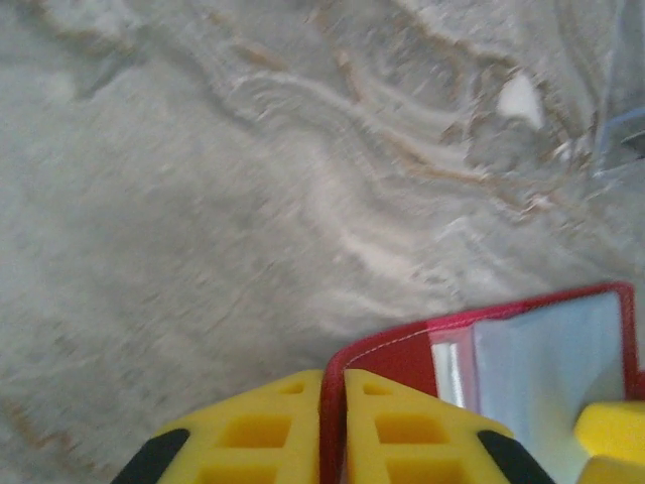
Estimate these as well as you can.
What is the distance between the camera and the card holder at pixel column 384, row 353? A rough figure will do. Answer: 118 millimetres.
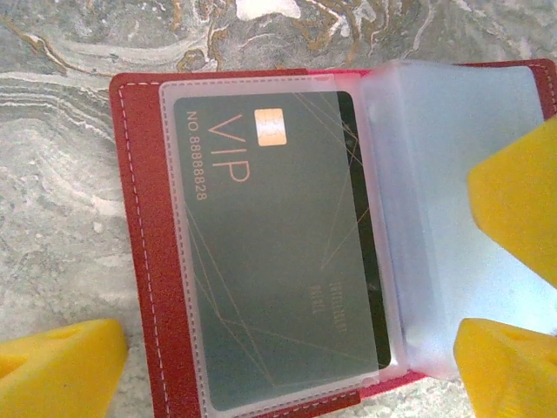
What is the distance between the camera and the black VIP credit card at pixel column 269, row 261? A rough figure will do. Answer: 97 millimetres.
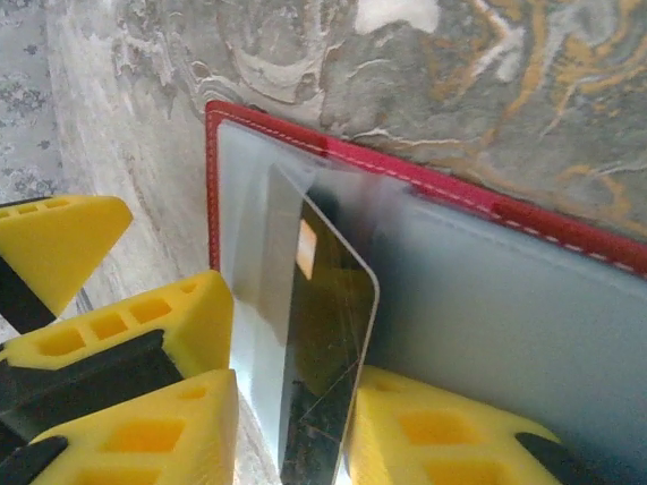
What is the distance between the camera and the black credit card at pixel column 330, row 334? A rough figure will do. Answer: 93 millimetres.
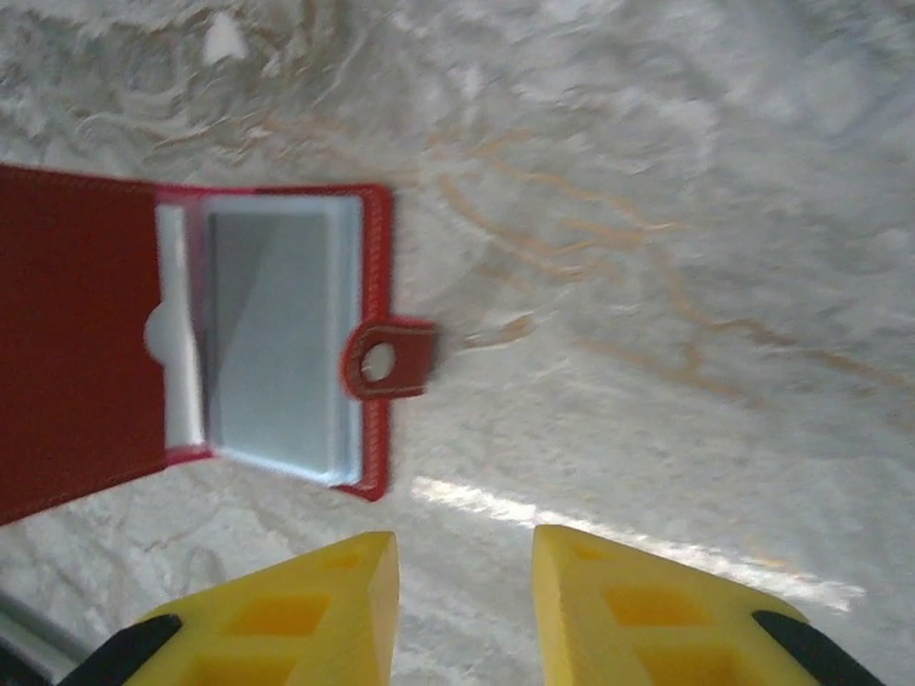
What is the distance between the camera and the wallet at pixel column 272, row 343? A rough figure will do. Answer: 196 millimetres.
